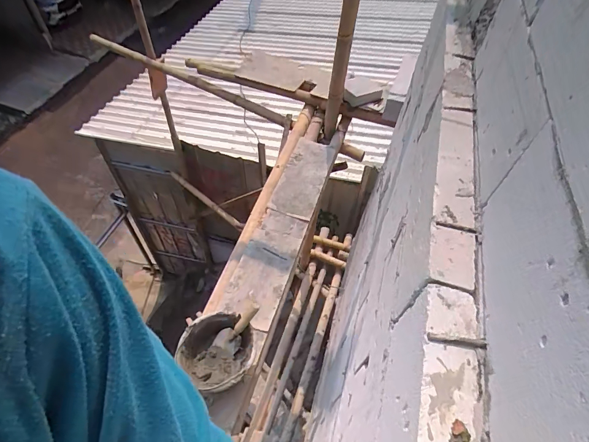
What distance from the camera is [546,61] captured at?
20.32 inches

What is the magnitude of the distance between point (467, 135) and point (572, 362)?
0.553 m

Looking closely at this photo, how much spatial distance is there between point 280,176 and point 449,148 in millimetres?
1220

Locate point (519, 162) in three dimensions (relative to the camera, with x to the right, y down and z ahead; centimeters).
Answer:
(34.1, -8.8, 52.2)

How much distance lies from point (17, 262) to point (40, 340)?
1.17 inches

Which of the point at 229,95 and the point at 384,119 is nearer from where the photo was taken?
the point at 384,119

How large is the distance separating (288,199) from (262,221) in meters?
0.186

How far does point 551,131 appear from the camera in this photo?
0.452m

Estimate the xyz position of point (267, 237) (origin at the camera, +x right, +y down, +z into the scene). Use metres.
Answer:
(-0.128, 0.079, 1.618)

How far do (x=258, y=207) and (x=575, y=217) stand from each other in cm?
149.5

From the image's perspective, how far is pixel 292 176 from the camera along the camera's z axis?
1.859m

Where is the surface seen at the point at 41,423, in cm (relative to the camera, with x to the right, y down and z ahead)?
(-9.7, 7.7, 13.2)

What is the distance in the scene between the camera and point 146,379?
0.194m

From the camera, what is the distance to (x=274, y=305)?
4.605ft

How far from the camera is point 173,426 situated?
0.678 feet

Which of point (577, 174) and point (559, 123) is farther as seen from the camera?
point (559, 123)

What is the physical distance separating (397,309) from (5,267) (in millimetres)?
662

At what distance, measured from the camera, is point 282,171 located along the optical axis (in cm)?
187.8

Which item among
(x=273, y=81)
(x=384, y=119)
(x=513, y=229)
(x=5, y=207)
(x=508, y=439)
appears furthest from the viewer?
(x=273, y=81)

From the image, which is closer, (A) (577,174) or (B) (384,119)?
(A) (577,174)

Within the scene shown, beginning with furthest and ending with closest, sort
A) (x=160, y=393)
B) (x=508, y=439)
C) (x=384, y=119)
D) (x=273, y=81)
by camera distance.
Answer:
(x=273, y=81) → (x=384, y=119) → (x=508, y=439) → (x=160, y=393)

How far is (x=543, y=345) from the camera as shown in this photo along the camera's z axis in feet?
1.185

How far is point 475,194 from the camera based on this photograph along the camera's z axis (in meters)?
0.649
